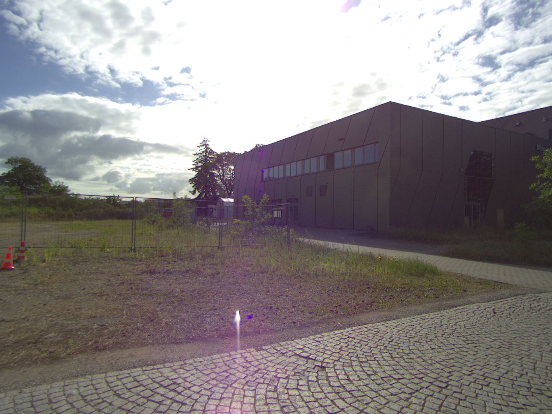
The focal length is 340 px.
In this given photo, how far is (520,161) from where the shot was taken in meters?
38.1

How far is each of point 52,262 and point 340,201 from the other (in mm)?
26234

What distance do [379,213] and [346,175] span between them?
5062 millimetres

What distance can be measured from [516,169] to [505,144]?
333 cm

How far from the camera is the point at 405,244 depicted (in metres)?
16.1

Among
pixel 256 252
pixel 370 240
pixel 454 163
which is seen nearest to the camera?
pixel 256 252

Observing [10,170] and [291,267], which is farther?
[10,170]

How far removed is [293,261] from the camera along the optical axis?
31.5ft

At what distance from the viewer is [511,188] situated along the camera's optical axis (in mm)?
37111

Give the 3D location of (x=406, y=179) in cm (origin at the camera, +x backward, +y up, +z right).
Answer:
(-2851, 217, 1069)

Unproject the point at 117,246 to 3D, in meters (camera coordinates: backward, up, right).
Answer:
(-12.12, -1.40, -5.81)

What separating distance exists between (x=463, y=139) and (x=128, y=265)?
32808mm

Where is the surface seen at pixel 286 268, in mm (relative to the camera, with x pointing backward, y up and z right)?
(-9219, -1595, 285)

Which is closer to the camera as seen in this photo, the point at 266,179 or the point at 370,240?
the point at 370,240

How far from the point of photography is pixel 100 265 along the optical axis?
8365 millimetres

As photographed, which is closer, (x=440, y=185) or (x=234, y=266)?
(x=234, y=266)

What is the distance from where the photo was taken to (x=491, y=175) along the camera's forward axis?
3506cm

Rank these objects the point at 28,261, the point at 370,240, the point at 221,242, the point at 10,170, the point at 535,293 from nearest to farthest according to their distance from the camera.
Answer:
the point at 535,293 < the point at 28,261 < the point at 221,242 < the point at 370,240 < the point at 10,170

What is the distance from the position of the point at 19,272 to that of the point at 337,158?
31099 mm

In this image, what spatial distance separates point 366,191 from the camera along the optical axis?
95.6 ft

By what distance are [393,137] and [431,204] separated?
22.7ft

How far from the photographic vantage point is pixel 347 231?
2367 cm

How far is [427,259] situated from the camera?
11369 millimetres
